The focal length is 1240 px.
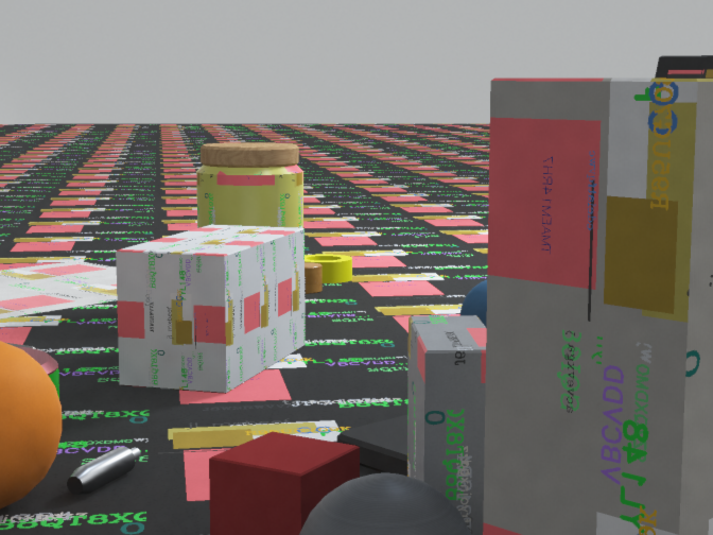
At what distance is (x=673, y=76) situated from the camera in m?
0.721

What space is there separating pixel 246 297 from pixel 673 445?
45.1 centimetres

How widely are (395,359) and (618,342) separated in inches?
19.20

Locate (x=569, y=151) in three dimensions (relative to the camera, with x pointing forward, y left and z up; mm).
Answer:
(319, -55, 30)

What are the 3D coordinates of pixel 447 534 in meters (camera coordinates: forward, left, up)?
(0.366, -0.027, -0.079)

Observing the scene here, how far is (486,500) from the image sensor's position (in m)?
0.351

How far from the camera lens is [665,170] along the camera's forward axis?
11.79 inches

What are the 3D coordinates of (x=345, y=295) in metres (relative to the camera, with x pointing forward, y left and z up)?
(1.036, 0.009, -0.023)

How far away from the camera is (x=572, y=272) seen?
32.2 centimetres

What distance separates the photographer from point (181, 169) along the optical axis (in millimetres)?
2507

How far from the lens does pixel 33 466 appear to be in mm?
499

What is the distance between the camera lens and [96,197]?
1892 mm

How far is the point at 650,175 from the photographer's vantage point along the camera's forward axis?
0.992 ft

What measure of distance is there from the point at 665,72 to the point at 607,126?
44.0 centimetres

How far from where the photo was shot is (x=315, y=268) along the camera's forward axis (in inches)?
41.08

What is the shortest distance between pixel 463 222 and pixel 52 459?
110.2 cm

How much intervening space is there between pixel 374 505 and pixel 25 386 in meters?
0.191
